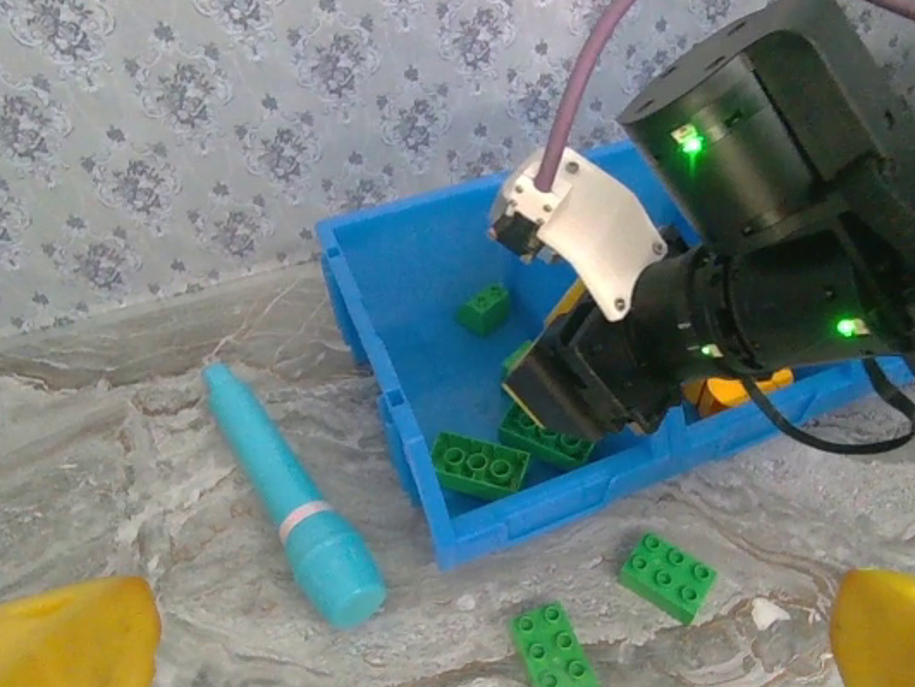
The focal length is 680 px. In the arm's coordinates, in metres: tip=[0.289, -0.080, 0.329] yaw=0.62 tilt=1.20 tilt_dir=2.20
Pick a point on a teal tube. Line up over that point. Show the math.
Teal tube: at (288, 498)
Spot straight below the gripper: below the picture
Error right in the picture ≈ -0.132 m
Error up in the picture ≈ 0.185 m
Picture right, in the arm's axes = (cos(yaw), sin(yaw)) = (cos(0.62), sin(0.62)) = (0.814, 0.581)
Picture up, in the arm's axes = (-sin(yaw), cos(yaw)) = (-0.581, 0.814)
Move = error right * picture right + error up * picture up = -0.132 * (0.814, 0.581) + 0.185 * (-0.581, 0.814) = (-0.215, 0.074) m
New position = tip + move = (0.289, -0.080) + (-0.215, 0.074) = (0.074, -0.006) m
Distance to move = sqrt((-0.215)^2 + 0.074^2) = 0.227 m
Lined up already (within 0.02 m)? 0.227 >= 0.02, so no
